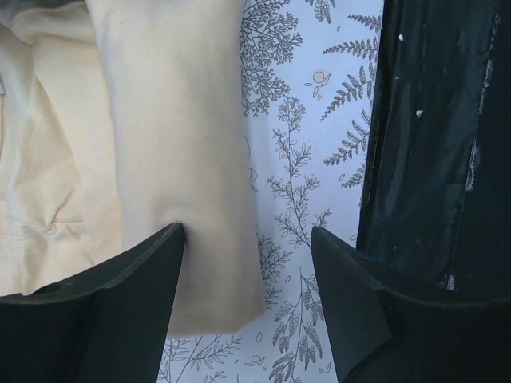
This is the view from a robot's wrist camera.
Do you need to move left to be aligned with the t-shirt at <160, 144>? yes
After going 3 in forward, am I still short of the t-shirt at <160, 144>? no
